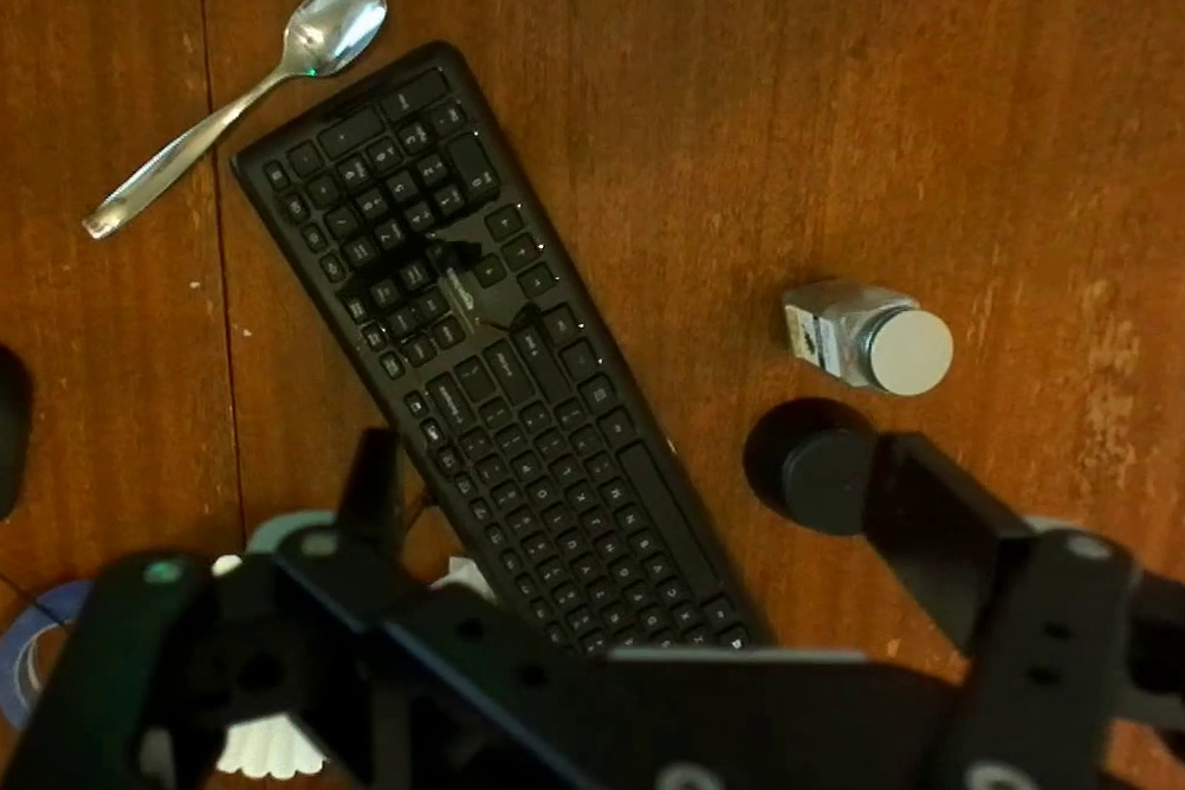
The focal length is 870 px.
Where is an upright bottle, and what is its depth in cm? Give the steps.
Position in the image: (831, 323)
Opposite edges: (786, 321), (953, 354)
Span in the image = √((953 - 786)² + (354 - 321)²) = 170 px
True span ≈ 9.3 cm
Depth = focal length · true span / span in the image = 870 · 9.3 / 170 = 47.6 cm
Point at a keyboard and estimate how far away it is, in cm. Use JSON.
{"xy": [505, 374], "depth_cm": 49.6}
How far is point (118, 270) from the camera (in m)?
0.49
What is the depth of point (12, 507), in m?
0.51
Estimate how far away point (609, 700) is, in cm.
7.8
